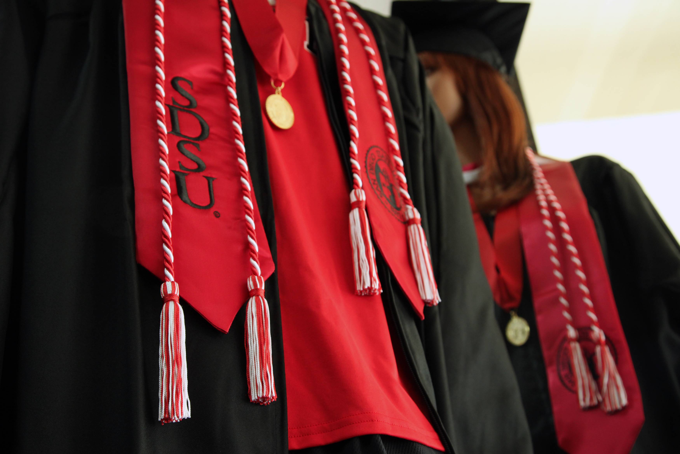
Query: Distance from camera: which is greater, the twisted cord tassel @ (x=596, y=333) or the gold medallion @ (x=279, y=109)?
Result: The twisted cord tassel
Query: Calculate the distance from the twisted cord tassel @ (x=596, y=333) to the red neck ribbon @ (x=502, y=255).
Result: 22.3 cm
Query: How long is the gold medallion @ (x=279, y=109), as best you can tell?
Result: 6.5 cm
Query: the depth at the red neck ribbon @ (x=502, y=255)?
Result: 133.8 cm
